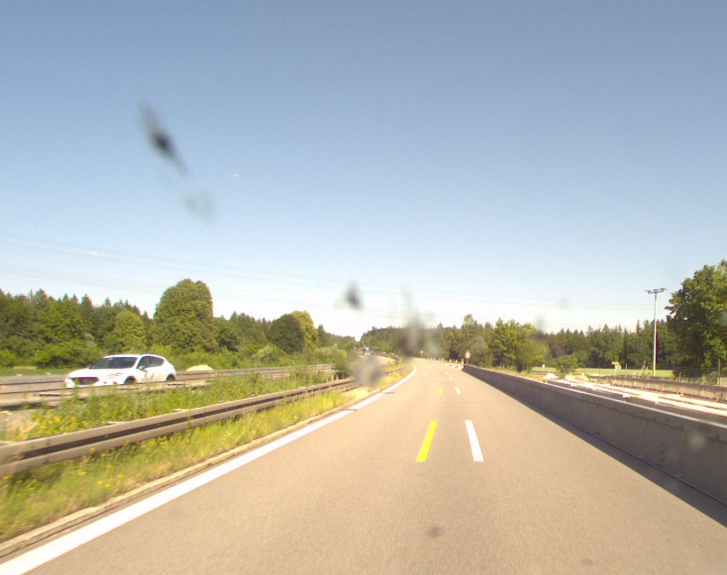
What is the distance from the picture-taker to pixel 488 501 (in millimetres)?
5908

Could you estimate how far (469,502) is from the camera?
19.3 ft

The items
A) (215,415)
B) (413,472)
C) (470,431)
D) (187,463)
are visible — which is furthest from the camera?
(470,431)

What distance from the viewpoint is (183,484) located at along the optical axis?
757cm

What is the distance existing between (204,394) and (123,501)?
5.83 metres

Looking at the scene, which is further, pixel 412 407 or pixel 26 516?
pixel 412 407

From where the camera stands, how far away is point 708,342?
57.4 metres

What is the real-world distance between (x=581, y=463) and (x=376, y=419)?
790cm

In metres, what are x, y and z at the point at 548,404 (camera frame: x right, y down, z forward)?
(5.59, 3.46, 16.69)

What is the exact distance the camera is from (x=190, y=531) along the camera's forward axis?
214 inches

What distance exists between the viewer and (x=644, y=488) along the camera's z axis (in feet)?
20.2

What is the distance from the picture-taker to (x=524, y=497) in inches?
237

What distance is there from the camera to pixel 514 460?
8305 mm

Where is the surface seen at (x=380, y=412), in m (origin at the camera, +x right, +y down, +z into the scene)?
(0.57, 3.70, 17.23)

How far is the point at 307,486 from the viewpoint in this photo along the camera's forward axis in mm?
7249

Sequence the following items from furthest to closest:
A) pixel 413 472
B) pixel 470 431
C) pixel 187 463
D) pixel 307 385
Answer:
pixel 307 385, pixel 470 431, pixel 187 463, pixel 413 472

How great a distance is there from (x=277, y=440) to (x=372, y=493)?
5.31 m

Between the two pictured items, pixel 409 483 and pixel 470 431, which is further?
pixel 470 431

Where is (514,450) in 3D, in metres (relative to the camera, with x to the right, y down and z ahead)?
(2.54, 2.67, 9.22)

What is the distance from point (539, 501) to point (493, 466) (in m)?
2.06

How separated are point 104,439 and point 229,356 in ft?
158

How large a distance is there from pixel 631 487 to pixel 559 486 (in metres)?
0.81

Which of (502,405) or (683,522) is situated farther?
(502,405)
